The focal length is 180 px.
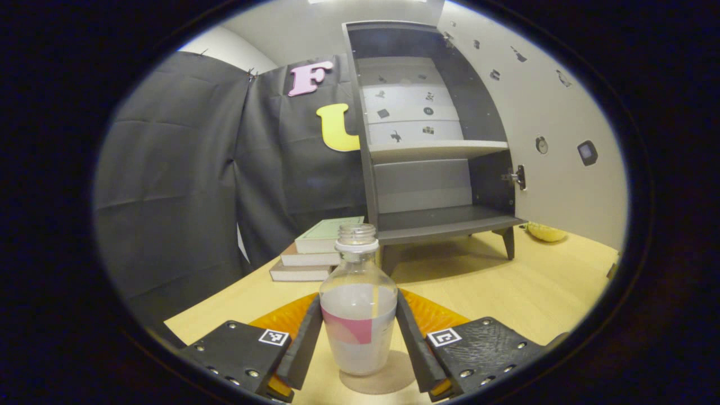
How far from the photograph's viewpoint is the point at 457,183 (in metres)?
0.595

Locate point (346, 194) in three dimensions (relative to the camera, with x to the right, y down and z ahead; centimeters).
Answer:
(-5.1, -5.7, 84.2)

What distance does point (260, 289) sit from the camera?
397mm

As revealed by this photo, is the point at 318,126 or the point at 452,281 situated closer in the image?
the point at 452,281

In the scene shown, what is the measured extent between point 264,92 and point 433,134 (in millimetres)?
1116

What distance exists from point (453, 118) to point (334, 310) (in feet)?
2.550

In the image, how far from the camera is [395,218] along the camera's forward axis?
0.544 metres

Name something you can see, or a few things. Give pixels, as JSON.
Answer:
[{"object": "round coaster", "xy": [387, 383]}]

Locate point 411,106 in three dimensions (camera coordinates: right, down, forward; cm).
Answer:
(21.5, -44.8, 59.3)

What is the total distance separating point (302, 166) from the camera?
84.9 cm

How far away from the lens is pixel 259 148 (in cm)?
85.0

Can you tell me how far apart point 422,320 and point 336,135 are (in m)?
0.888

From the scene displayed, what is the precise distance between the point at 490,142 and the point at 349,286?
0.454m

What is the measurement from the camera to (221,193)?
0.756m

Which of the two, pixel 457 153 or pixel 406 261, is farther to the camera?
pixel 406 261

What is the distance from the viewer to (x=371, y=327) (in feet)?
0.300

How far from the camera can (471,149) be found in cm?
36.6

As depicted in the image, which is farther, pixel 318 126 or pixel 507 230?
pixel 318 126
